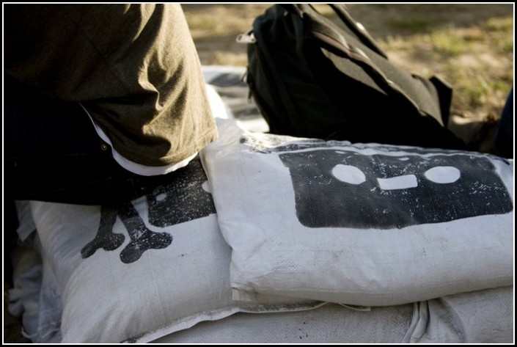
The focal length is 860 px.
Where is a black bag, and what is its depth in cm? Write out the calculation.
Location: (339, 83)
Opposite edges: (237, 39), (464, 144)
Span in pixels = sqrt((464 - 237)**2 + (144 - 39)**2) = 250 px
Actual span ~ 41.5 cm
Depth = focal length * actual span / span in pixels = 860 * 41.5 / 250 = 142.8 cm
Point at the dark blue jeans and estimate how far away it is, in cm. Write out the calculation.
Location: (61, 155)
Opposite edges: (4, 117), (131, 199)
Span in pixels = sqrt((131 - 4)**2 + (199 - 117)**2) = 151 px
Actual span ~ 20.3 cm
Depth = focal length * actual span / span in pixels = 860 * 20.3 / 151 = 115.6 cm
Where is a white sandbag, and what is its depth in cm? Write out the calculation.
Location: (367, 325)
Opposite edges: (155, 342), (510, 316)
Span in pixels = sqrt((510 - 155)**2 + (342 - 316)**2) = 356 px
Actual span ~ 47.9 cm
Depth = focal length * actual span / span in pixels = 860 * 47.9 / 356 = 115.7 cm
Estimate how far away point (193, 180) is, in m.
1.248
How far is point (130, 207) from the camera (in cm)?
123.3
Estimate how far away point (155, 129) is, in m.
1.140
